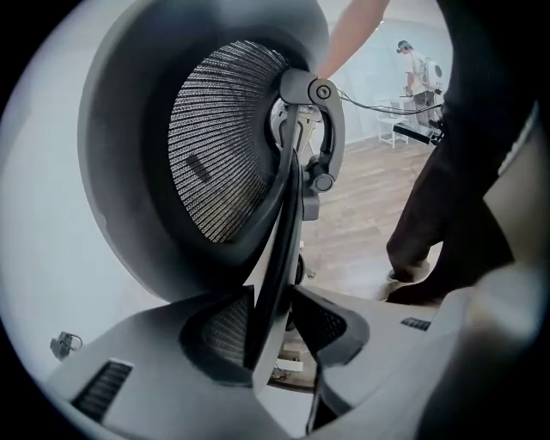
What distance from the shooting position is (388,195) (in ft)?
3.789

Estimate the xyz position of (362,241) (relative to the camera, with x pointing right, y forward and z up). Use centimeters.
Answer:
(75.8, 101.1, -18.7)

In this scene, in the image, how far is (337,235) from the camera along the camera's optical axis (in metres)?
1.182

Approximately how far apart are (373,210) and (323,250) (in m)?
0.680

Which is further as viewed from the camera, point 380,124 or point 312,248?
point 380,124

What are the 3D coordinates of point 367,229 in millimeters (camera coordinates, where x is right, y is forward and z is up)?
(846, 1056, -85)

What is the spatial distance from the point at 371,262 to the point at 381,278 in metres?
0.152

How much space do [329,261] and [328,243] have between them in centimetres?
18.5

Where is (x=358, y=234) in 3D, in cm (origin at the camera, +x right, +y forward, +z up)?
(76.2, 107.4, -12.5)

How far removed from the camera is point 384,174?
136.3 centimetres

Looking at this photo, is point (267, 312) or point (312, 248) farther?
point (312, 248)

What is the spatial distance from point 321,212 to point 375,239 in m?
0.660

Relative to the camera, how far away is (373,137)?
1.972m

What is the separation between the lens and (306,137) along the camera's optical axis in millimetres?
286

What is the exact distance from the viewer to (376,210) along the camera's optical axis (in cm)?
111.9

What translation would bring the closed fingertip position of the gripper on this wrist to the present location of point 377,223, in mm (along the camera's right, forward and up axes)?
(951, 931, 32)

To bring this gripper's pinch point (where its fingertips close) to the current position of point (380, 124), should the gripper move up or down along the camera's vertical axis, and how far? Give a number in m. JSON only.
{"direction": "up", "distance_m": 1.821}

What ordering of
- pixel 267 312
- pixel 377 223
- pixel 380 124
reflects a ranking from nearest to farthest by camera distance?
pixel 267 312 < pixel 377 223 < pixel 380 124

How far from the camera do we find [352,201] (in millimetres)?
1353

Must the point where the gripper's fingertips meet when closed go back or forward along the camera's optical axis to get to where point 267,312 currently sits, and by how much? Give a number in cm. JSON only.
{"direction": "back", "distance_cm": 3.0}

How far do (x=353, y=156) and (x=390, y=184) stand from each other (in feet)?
3.226

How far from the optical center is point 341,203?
4.635 ft

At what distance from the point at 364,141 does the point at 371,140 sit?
0.143m

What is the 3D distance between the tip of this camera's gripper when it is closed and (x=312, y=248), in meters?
1.174

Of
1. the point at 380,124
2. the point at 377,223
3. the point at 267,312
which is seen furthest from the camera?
the point at 380,124

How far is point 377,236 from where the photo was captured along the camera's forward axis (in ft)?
3.161
